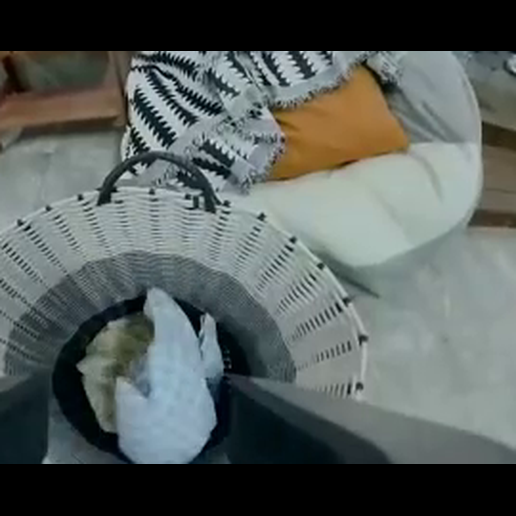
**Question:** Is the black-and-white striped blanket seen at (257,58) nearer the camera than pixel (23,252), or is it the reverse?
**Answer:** pixel (23,252)

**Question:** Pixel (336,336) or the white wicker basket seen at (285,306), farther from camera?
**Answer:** the white wicker basket seen at (285,306)

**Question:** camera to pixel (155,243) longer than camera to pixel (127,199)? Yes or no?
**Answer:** yes

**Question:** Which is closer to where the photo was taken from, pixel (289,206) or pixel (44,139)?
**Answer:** pixel (289,206)

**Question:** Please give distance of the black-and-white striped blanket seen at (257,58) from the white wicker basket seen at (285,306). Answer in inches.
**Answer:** about 20.5 inches

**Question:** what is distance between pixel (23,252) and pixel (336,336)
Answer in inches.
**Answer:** about 15.5 inches

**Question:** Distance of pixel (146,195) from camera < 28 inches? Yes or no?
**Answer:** yes

